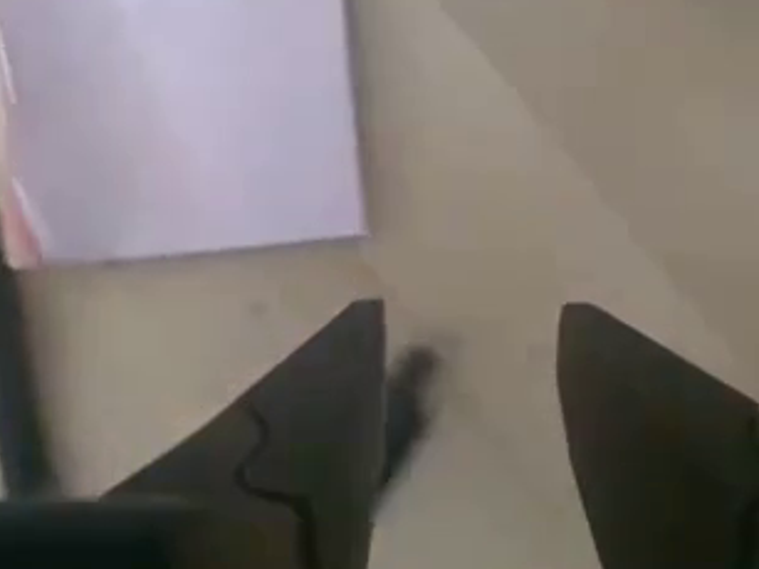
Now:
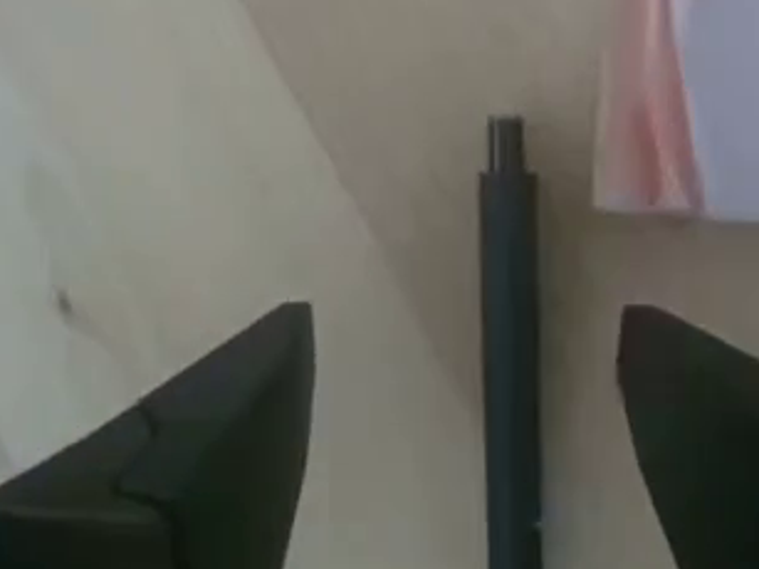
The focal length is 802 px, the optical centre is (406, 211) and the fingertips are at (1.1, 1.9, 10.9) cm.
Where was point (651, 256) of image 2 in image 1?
[98, 298]
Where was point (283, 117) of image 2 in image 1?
out of view
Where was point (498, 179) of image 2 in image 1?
out of view
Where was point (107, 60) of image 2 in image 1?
out of view
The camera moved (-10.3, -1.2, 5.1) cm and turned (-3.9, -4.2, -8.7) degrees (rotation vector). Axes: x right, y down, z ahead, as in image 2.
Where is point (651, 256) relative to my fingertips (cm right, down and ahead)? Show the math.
Same point in image 1: (98, 298)
Lens distortion: small
With the camera's turn undone = (98, 298) rotated by (3.9, 4.2, 8.7) degrees = (159, 200)
Parallax in x = 159 - 651 = -492 px
Pixels from centre = 159 - 406 = -247 px
Depth = (focal length * move right - pixels from centre * move ahead) / parallax = (802 * (-10.3) - (-247) * 5.1) / (-492) = (-8260.6 - (-1259.7)) / (-492) = -7000.9 / (-492) = 14.2 cm
Right of the camera = (x - centre x) * depth / focal length = (651 - 406) * 14.2 / 802 = 4.3 cm
Down from the camera = (y - centre y) * depth / focal length = (256 - 211) * 14.2 / 802 = 0.8 cm
Offset = (right, down, depth) - fingertips = (4.3, 0.8, 14.2) - (1.1, 1.9, 10.9) = (3.2, -1.1, 3.3) cm
Between the fingers? no
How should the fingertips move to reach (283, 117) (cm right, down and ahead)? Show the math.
Same point in image 1: out of view, so can't triangulate
Depth by eye ~ 15.8 cm
Right of the camera = (x - centre x) * depth / focal length = (283 - 406) * 15.8 / 802 = -2.4 cm
Down from the camera = (y - centre y) * depth / focal length = (117 - 211) * 15.8 / 802 = -1.9 cm
Offset = (right, down, depth) - fingertips = (-2.4, -1.9, 15.8) - (1.1, 1.9, 10.9) = (-3.5, -3.8, 4.9) cm
Between the fingers? no
